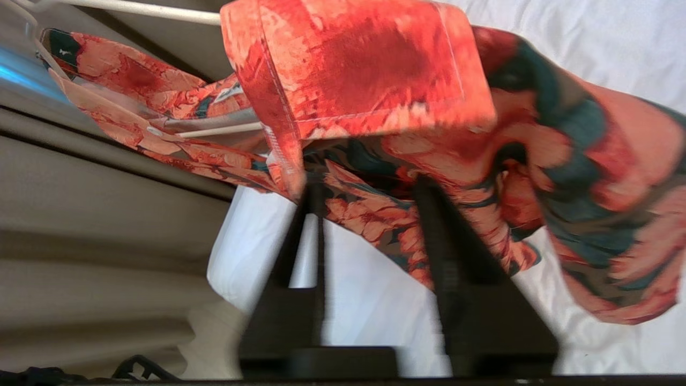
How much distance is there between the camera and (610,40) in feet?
2.241

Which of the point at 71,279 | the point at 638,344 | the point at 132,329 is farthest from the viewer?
the point at 132,329

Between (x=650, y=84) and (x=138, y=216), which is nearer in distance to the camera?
(x=650, y=84)

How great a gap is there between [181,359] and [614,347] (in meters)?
1.765

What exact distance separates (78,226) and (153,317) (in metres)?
0.551

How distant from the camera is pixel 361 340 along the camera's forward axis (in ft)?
2.435

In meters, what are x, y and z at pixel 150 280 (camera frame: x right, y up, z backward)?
(-0.783, -0.346, -1.374)

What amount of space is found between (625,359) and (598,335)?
1.82 inches

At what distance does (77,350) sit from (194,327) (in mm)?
591

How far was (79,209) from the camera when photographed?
109.8 cm

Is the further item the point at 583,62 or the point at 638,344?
the point at 583,62

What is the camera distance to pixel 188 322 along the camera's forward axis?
5.536 feet

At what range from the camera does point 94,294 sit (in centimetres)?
119.7

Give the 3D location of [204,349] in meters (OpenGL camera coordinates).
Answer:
(-0.690, -0.763, -1.675)

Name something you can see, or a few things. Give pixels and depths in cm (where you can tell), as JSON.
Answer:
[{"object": "thin cream-white wire hanger", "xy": [144, 8]}, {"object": "white-sheeted bed", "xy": [375, 311], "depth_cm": 74.3}]

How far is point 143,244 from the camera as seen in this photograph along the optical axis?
1.328 m

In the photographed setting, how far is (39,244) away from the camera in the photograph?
1.030 meters

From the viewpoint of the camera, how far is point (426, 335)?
68.7 cm
